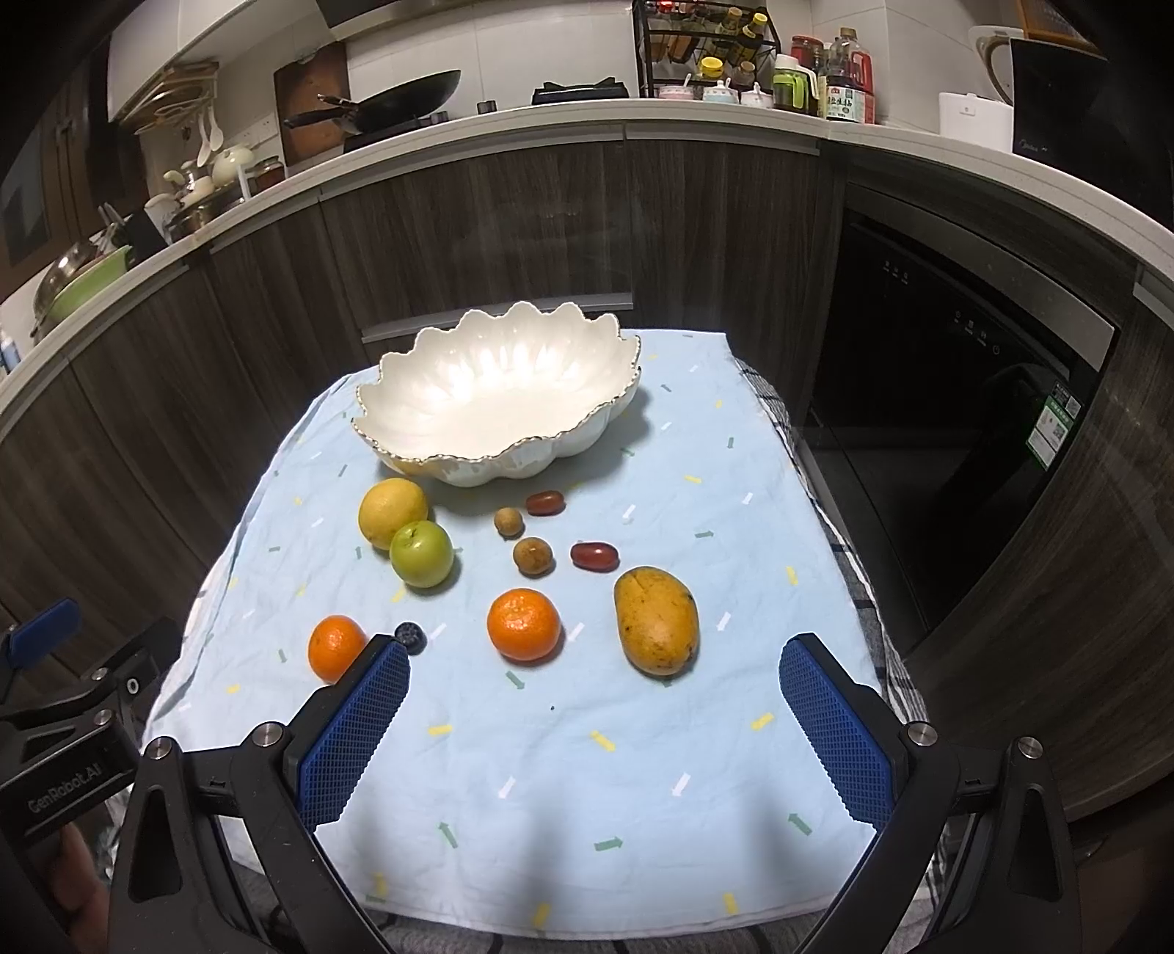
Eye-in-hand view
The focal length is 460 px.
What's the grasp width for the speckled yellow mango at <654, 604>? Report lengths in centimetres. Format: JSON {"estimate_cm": 4.7}
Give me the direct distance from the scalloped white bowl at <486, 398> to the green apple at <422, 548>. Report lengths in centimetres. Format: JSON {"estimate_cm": 23.4}
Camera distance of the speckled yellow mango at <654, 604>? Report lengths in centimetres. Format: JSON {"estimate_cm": 25.9}
